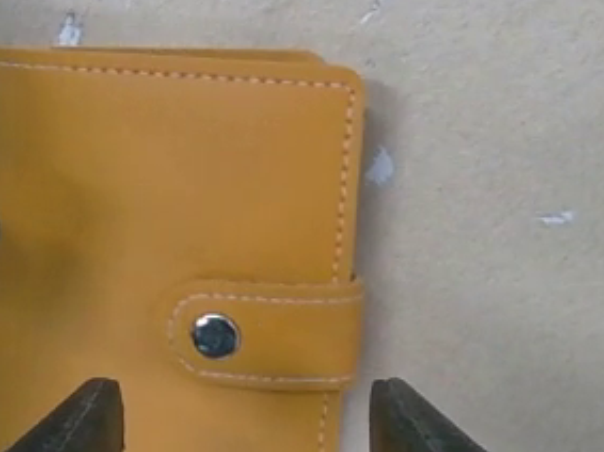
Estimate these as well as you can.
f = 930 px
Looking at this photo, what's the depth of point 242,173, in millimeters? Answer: 176
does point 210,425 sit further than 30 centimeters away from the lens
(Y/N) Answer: N
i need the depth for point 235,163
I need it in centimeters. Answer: 17.6
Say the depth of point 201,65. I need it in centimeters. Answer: 17.5
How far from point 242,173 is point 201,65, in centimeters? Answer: 2.1
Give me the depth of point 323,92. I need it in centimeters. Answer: 17.3
